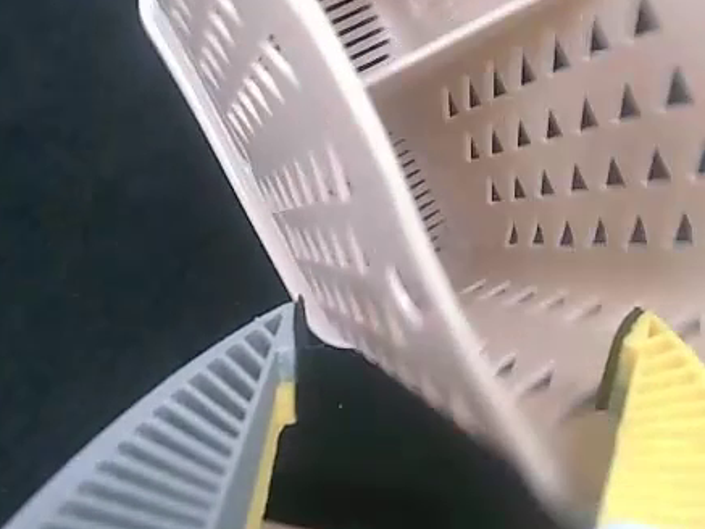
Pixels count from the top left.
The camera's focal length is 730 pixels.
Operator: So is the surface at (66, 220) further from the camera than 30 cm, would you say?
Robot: no
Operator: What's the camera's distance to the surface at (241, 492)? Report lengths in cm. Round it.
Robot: 9 cm
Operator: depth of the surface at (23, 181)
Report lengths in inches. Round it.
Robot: 9 in
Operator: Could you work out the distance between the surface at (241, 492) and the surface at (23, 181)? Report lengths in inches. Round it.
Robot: 7 in
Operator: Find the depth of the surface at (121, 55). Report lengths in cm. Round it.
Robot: 24 cm
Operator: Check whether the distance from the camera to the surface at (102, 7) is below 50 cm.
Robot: yes
